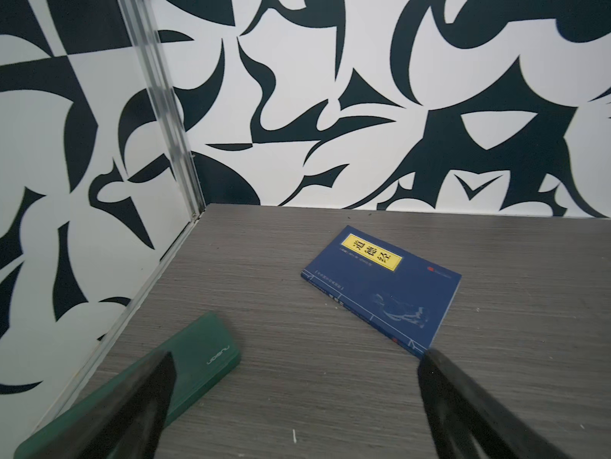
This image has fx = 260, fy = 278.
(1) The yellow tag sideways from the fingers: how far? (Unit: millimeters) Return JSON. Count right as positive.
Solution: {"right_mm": 149}
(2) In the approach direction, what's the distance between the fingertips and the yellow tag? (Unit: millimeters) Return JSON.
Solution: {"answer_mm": 264}
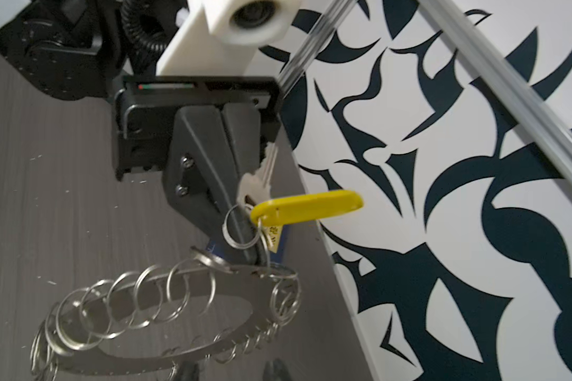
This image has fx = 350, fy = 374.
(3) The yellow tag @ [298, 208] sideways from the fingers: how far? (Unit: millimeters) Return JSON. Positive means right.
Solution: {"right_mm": 29}
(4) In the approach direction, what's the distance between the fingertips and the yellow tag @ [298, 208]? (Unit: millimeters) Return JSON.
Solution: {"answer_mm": 70}
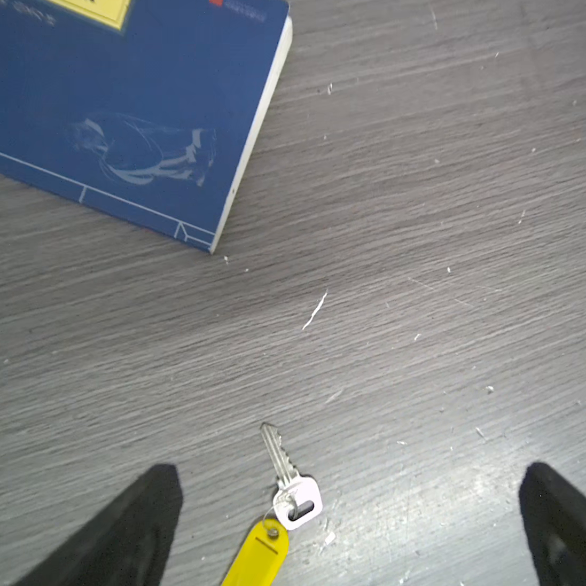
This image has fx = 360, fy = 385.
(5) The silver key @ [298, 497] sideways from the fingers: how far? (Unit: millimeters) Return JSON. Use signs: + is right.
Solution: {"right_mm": -24}
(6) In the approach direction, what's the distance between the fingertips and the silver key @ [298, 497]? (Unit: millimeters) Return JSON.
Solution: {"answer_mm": 64}
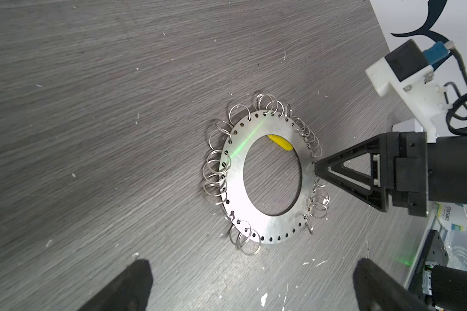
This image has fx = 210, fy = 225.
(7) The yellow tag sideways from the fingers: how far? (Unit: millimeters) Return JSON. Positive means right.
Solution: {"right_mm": 36}
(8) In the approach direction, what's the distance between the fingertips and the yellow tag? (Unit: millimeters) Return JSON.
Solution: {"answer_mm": 176}
